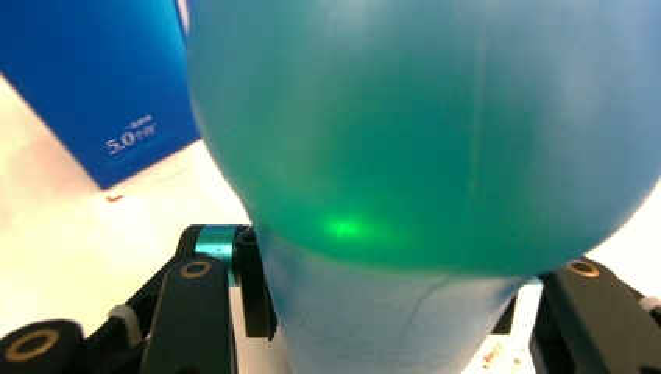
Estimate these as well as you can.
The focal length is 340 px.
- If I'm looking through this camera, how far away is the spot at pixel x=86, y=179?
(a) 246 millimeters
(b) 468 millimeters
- a
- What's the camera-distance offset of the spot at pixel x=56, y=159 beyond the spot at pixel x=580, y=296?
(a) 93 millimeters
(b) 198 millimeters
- b
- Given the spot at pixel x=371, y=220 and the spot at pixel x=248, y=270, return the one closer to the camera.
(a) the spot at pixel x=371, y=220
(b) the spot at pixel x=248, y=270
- a
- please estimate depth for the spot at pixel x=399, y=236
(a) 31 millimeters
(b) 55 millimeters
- b
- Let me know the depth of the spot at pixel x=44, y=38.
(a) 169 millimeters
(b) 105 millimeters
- a
